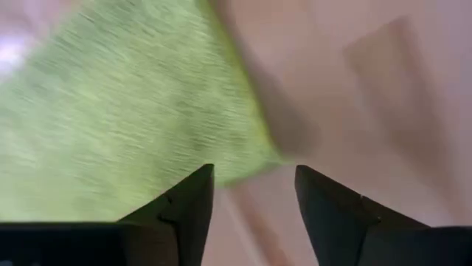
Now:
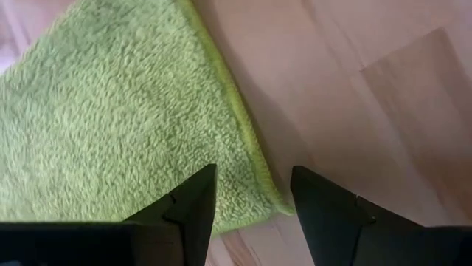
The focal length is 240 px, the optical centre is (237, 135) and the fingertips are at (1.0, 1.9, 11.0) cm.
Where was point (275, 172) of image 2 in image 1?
[272, 130]
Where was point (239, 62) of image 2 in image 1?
[243, 45]
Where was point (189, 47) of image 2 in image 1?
[203, 32]
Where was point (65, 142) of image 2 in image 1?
[87, 112]
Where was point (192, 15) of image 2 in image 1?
[209, 10]
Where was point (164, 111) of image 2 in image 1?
[179, 82]
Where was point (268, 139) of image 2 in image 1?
[266, 104]
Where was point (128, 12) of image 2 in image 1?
[149, 2]
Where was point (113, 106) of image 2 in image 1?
[134, 79]
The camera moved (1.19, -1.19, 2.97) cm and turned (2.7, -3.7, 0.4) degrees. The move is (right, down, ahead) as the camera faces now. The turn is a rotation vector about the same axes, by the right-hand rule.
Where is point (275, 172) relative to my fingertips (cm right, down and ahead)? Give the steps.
In image 1: (272, 130)
Lens distortion: small
Without the rotation = (272, 130) rotated by (-2.7, 3.7, -0.4) degrees = (288, 141)
Parallax in y = 141 - 172 = -31 px
Pixels from centre = 141 - 135 = 6 px
Depth = (focal length * move down - pixels from centre * move ahead) / parallax = (240 * (-1.19) - 6 * 2.97) / (-31) = (-285.6 - 17.82) / (-31) = -303.42 / (-31) = 9.8 cm
Right of the camera = (x - centre x) * depth / focal length = (275 - 237) * 9.8 / 240 = 1.6 cm
Down from the camera = (y - centre y) * depth / focal length = (172 - 135) * 9.8 / 240 = 1.5 cm
From the fingertips = (right, down, depth) - fingertips = (1.6, 1.5, 9.8) - (1.0, 1.9, 11.0) = (0.6, -0.4, -1.2) cm
Is that point where the fingertips would close? yes
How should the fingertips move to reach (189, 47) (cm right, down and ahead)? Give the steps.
In image 1: (203, 32)
Lens distortion: small
Without the rotation = (203, 32) rotated by (-2.7, 3.7, -0.4) degrees = (219, 46)
Parallax in x = 219 - 189 = 30 px
Pixels from centre = 219 - 237 = -18 px
Depth = (focal length * move right - pixels from centre * move ahead) / parallax = (240 * 1.19 - (-18) * 2.97) / 30 = (285.6 - (-53.46)) / 30 = 339.06 / 30 = 11.3 cm
Right of the camera = (x - centre x) * depth / focal length = (189 - 237) * 11.3 / 240 = -2.3 cm
Down from the camera = (y - centre y) * depth / focal length = (47 - 135) * 11.3 / 240 = -4.1 cm
From the fingertips = (right, down, depth) - fingertips = (-2.3, -4.1, 11.3) - (1.0, 1.9, 11.0) = (-3.3, -6.0, 0.3) cm
Is that point where the fingertips would close? no
